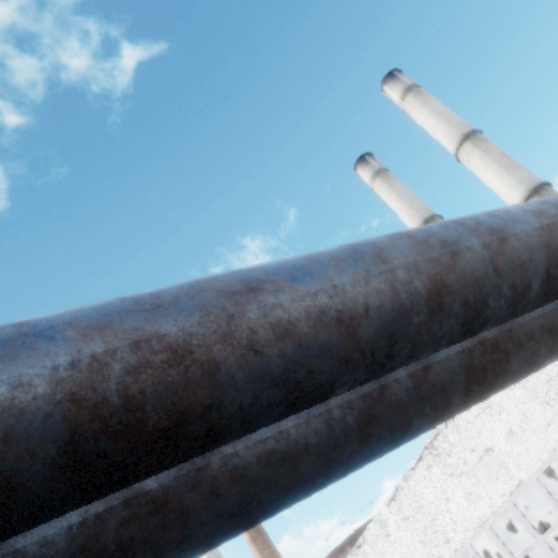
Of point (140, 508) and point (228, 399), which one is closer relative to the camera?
point (228, 399)

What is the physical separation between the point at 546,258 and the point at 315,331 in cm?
140

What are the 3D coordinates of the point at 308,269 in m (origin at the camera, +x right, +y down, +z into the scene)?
(0.12, -0.03, 2.11)

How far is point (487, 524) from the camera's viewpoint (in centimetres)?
1532

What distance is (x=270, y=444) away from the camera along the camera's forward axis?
266 cm

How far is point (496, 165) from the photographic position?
114ft

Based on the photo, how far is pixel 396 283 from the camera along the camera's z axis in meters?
2.19

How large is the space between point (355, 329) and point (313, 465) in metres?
1.00

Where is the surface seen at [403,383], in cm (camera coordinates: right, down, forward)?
(70, 58, 308)

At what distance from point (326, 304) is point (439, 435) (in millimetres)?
15610

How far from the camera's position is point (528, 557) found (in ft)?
77.0

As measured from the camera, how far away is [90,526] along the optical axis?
89.4 inches

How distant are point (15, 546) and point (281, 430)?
112 centimetres

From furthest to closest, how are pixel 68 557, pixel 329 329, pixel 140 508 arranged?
pixel 140 508, pixel 68 557, pixel 329 329

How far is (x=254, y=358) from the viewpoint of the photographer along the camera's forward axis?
1.85 meters

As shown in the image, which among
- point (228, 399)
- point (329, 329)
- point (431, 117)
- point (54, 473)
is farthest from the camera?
point (431, 117)

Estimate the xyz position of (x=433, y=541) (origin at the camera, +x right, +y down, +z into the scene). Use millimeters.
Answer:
(5037, 8478, 17518)

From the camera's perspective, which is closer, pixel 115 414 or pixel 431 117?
pixel 115 414

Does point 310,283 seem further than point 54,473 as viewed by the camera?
Yes

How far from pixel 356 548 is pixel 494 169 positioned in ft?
79.4

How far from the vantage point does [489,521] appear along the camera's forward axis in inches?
600

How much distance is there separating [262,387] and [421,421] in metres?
1.58

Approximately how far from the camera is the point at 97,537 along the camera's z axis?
7.41 ft
